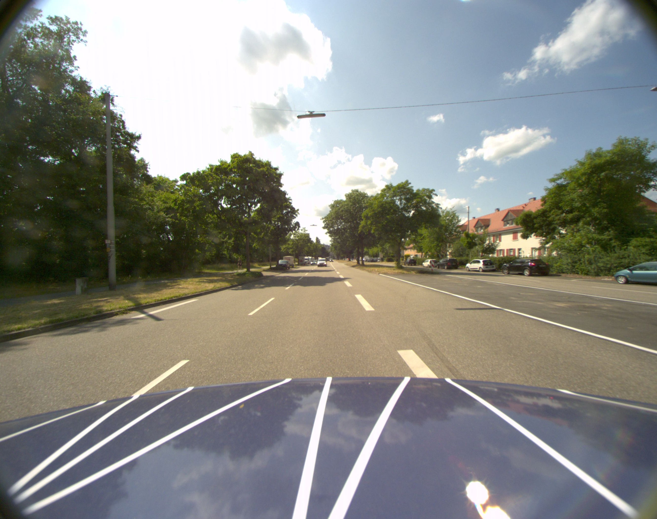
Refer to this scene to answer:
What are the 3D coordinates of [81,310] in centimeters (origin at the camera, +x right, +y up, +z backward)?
(-812, -157, -757)

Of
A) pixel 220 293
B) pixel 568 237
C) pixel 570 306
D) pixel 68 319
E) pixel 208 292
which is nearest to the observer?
pixel 68 319

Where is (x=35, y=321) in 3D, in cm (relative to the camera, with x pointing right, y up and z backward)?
(-808, -162, -633)

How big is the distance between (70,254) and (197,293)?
1013 cm

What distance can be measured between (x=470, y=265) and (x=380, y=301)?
2634cm

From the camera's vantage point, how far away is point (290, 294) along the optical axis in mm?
11423

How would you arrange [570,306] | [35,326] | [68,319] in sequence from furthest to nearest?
[570,306], [68,319], [35,326]

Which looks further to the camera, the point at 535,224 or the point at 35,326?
the point at 535,224

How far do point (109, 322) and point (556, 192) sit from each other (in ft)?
96.5

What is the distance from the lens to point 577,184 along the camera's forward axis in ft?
56.9

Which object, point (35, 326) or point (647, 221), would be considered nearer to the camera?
point (35, 326)

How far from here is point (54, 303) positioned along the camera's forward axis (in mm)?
8896

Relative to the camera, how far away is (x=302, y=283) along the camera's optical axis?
16568 mm

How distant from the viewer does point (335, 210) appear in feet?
115

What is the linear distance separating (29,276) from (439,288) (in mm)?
22889

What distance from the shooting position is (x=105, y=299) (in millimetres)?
9693

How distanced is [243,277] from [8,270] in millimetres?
12560

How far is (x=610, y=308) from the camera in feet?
22.8

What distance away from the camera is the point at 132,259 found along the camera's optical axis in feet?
67.2

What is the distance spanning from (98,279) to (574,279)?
33783 millimetres

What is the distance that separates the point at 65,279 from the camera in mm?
14289

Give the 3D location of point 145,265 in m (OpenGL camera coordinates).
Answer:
(-16.76, -0.28, -20.95)

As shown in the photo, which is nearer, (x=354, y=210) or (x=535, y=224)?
(x=535, y=224)
